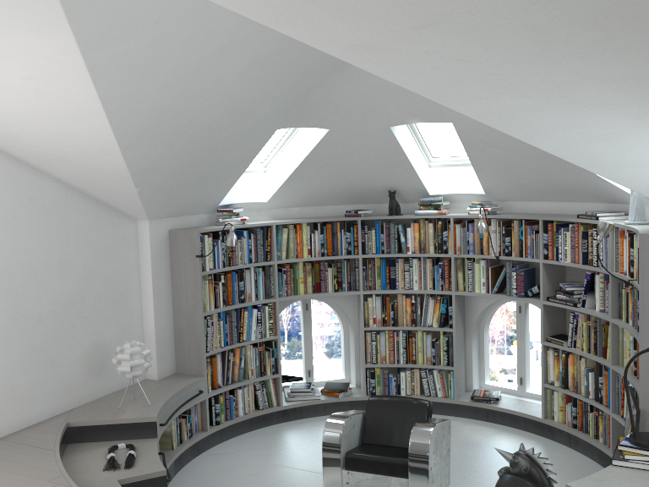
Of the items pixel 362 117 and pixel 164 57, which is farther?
pixel 362 117

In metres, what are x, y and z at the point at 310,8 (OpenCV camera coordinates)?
(-0.06, -0.97, 3.06)

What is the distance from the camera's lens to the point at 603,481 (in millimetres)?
4492

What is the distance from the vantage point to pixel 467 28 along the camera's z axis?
3053 millimetres

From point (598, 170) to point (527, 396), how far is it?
13.3ft

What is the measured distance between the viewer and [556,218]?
6.76 meters

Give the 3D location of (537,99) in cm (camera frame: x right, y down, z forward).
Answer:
(99, -67, 355)

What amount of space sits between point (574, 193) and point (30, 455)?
16.3 feet

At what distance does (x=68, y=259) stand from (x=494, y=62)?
13.2ft

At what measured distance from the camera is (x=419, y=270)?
7789 millimetres

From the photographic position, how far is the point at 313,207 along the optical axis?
7978 mm

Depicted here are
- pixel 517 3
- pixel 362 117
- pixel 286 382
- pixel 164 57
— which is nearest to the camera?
pixel 517 3

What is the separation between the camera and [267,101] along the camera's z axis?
571cm

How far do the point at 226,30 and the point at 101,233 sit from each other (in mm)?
2647

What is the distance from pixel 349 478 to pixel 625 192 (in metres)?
3.14

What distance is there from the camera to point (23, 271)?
5.58 metres

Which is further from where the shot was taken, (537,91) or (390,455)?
(390,455)

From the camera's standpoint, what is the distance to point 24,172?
219 inches

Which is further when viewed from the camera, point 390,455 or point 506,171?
point 506,171

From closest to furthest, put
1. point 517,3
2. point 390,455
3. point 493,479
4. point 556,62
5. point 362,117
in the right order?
point 517,3
point 556,62
point 390,455
point 493,479
point 362,117

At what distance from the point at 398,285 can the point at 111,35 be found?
187 inches

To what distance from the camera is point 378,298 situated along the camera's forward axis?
25.7ft

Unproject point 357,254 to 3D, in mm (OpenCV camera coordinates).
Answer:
(343, 117, 7801)
